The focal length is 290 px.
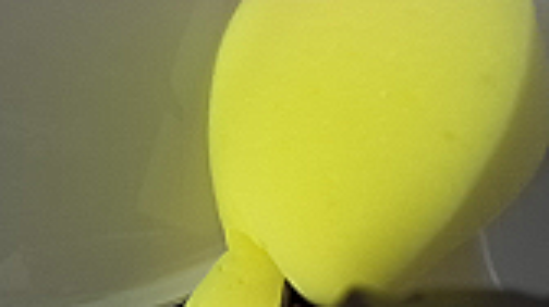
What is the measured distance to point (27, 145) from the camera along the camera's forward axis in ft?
0.424

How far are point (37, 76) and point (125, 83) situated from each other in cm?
3.4

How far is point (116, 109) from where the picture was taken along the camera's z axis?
0.447 ft

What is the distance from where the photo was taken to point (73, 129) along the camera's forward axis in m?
0.133

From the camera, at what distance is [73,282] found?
0.549 feet

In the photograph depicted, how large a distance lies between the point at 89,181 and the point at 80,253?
4.7 cm

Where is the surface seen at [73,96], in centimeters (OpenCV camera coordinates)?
(-8.7, -2.7, 12.7)

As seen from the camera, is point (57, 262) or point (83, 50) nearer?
point (83, 50)

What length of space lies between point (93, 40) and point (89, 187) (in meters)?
0.073

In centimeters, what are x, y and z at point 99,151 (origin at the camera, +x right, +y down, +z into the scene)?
(-8.3, -0.2, 14.2)

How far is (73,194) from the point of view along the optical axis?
5.76 inches

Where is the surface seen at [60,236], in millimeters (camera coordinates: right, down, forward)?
(-111, 44, 153)

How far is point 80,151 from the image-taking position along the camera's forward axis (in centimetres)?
13.9

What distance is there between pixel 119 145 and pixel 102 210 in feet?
0.132

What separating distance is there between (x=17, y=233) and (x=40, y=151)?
48 mm

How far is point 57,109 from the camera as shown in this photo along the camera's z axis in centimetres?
12.7

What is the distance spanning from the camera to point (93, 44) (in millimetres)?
122

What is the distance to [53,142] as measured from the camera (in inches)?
5.23

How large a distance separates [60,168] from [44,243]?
4.7 centimetres
